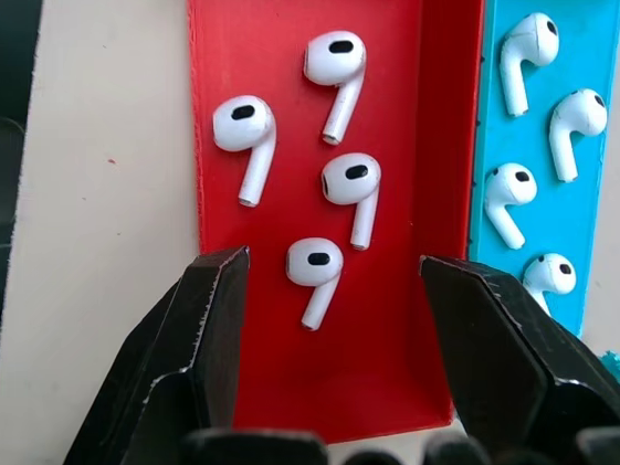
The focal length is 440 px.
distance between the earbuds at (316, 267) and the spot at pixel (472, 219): 1.8 in.
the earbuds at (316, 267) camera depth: 5.2 in.
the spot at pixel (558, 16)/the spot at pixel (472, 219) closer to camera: The spot at pixel (472, 219).
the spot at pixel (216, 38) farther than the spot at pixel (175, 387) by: 2.6 in.
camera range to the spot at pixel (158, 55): 4.9 in.
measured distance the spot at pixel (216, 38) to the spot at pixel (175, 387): 4.0 in.
